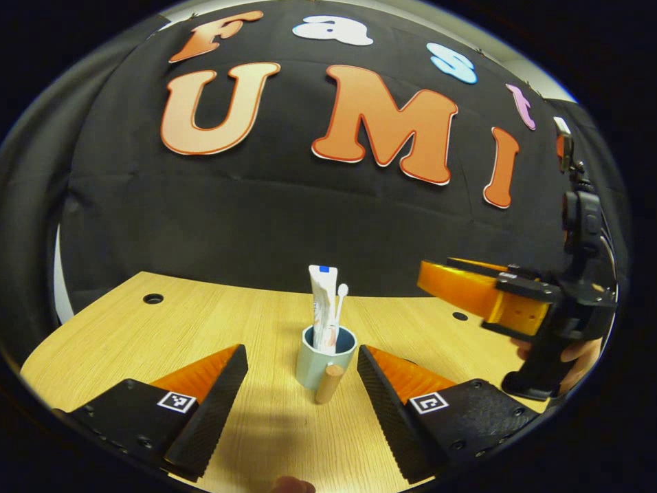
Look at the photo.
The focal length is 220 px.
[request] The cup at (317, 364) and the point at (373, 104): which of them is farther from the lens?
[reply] point at (373, 104)
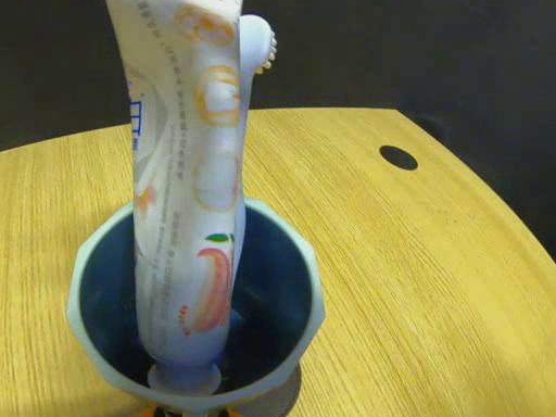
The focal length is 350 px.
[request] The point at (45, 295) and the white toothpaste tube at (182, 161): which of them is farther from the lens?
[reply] point at (45, 295)
